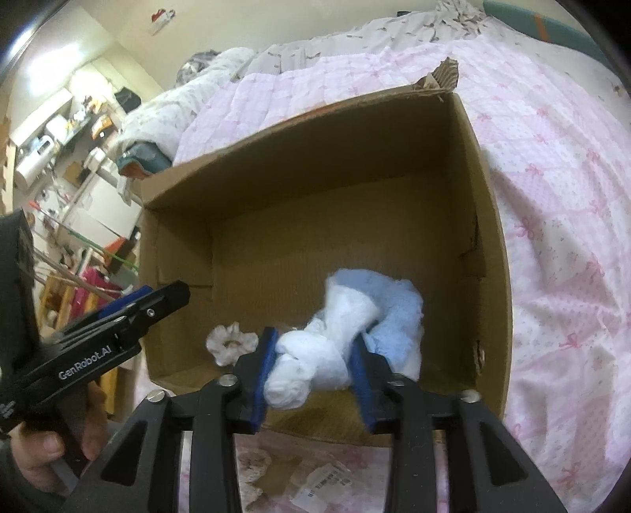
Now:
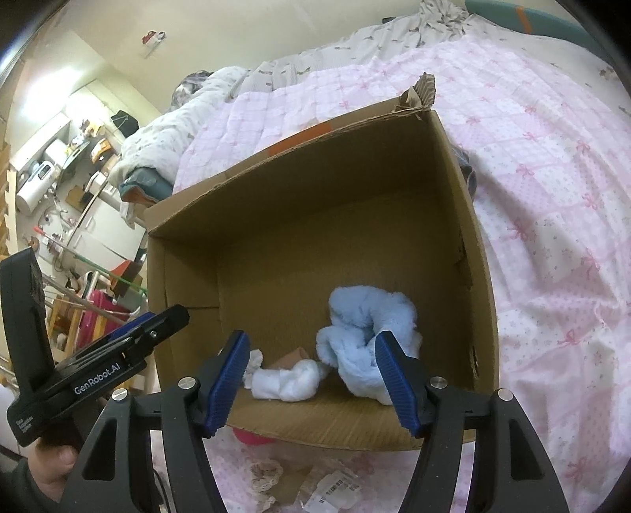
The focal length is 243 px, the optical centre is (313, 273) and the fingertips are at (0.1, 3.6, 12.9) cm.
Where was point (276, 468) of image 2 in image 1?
[264, 458]
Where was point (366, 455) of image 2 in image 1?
[356, 449]
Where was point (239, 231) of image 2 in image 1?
[237, 207]
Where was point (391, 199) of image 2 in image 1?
[398, 184]
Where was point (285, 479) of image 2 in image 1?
[272, 470]
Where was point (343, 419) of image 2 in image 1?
[339, 411]
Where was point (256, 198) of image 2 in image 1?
[260, 171]
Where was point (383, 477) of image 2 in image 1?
[376, 471]
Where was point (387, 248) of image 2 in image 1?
[392, 233]
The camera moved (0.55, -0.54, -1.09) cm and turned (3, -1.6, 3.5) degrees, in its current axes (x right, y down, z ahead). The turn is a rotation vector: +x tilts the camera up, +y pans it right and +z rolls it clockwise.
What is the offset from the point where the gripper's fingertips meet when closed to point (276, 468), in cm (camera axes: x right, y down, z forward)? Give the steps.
Same point in image 1: (264, 458)
Lens distortion: too large to triangulate
Depth ~ 17.6 cm
Right of the camera ~ -3.6 cm
Down from the camera ~ 18.7 cm
From the fingertips = (right, down, depth) - fingertips = (-3.6, 18.7, 17.6) - (0.1, 3.6, 12.9) = (-3.7, 15.1, 4.7) cm
Between the fingers? no
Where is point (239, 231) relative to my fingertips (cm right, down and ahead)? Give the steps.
Same point in image 1: (237, 207)
Lens distortion: small
Corrected for the turn = (237, 207) rotated by (-3, 1.6, -3.5) degrees = (242, 225)
Parallax in y = 225 - 231 = -6 px, too small to triangulate
Depth ~ 26.2 cm
Right of the camera ~ -8.4 cm
Down from the camera ~ -4.7 cm
From the fingertips = (right, down, depth) - fingertips = (-8.4, -4.7, 26.2) - (0.1, 3.6, 12.9) = (-8.5, -8.3, 13.3) cm
Between the fingers? no
